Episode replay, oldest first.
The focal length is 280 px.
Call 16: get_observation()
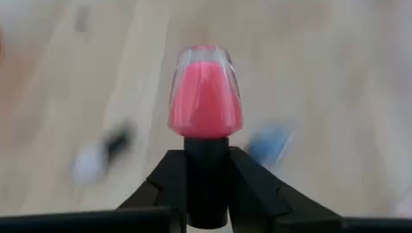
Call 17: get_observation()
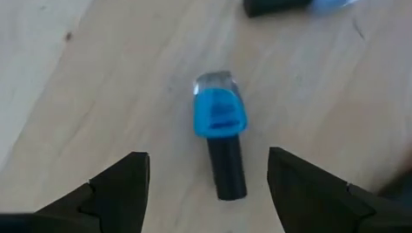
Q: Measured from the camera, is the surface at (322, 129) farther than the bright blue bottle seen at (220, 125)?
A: Yes.
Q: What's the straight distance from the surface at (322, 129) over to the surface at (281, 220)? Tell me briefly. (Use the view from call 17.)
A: 8.1 cm
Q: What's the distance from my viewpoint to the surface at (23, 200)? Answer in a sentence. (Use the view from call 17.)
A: The camera is 14.9 cm from the surface at (23, 200).
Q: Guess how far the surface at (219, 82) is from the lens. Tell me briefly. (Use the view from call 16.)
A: Somewhere near 8.6 cm.
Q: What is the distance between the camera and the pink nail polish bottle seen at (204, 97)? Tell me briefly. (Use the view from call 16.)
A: Looks like 8.5 cm.
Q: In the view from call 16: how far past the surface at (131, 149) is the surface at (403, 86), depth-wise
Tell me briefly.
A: 4.1 cm more distance.
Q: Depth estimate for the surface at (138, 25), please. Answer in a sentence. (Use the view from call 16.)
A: It's about 33.1 cm away.
